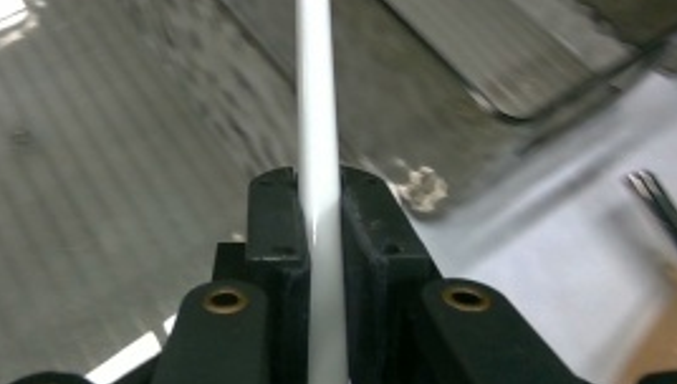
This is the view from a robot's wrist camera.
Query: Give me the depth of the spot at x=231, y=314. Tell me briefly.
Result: The z-distance from the camera to the spot at x=231, y=314 is 6.8 centimetres.
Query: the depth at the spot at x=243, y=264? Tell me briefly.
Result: The spot at x=243, y=264 is at a depth of 8.5 centimetres.
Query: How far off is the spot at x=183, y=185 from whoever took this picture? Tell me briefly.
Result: From the viewpoint of this photo, the spot at x=183, y=185 is 22.6 centimetres away.
